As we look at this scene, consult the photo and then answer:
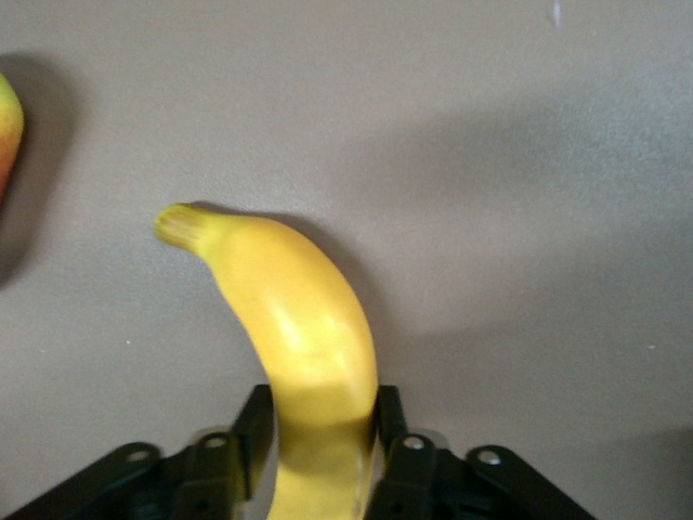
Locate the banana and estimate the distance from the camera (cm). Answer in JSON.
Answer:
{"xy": [298, 324], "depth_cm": 13.6}

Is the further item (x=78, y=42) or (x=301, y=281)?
(x=78, y=42)

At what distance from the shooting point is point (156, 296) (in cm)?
17.9

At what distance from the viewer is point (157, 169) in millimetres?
170

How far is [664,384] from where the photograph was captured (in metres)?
0.156

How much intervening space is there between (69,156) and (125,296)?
0.062 metres

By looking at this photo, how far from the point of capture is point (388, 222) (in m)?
0.161

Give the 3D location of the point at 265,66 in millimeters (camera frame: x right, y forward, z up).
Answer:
(-32, 158, 75)

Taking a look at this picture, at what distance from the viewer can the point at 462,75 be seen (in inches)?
5.88

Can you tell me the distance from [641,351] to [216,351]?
168 millimetres

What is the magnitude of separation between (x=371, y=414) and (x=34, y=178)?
0.559ft

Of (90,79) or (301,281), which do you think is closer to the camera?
(301,281)

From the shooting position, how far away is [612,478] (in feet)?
0.538

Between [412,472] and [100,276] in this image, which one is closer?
[412,472]

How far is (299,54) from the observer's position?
0.511 feet

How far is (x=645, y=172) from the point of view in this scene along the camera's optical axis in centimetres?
14.6

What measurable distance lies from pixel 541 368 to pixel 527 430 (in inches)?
1.03

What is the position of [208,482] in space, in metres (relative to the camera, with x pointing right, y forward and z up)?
(-0.031, 0.092, -0.048)
